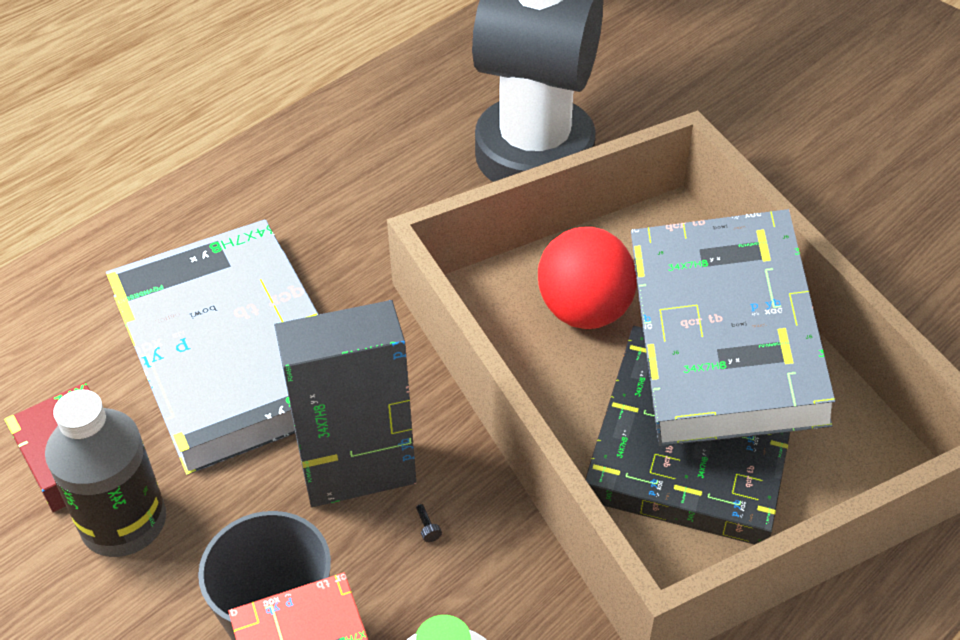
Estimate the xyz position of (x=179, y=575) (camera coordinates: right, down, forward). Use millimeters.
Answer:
(-211, 179, 869)

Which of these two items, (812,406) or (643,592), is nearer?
(643,592)

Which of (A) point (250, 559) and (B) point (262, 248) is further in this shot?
(B) point (262, 248)

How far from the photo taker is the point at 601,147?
1058 mm

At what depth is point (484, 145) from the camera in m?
1.12

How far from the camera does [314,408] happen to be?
82.3cm

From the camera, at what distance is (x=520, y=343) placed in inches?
39.62

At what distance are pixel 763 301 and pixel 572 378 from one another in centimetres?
16.6

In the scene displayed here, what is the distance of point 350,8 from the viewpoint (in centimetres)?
260.8

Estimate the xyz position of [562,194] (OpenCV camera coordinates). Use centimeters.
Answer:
(7.1, -10.7, 106.0)

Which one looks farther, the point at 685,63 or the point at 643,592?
the point at 685,63

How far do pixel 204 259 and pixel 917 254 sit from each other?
0.61 meters

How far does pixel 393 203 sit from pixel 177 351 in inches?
10.11

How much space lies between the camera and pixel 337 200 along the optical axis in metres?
1.13

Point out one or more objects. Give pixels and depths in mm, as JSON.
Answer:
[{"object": "box", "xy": [349, 401], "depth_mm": 828}, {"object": "bottle", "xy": [104, 476], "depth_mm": 813}]

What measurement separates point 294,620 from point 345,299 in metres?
0.39

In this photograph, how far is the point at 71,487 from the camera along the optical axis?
32.17 inches

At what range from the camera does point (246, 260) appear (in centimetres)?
103.5
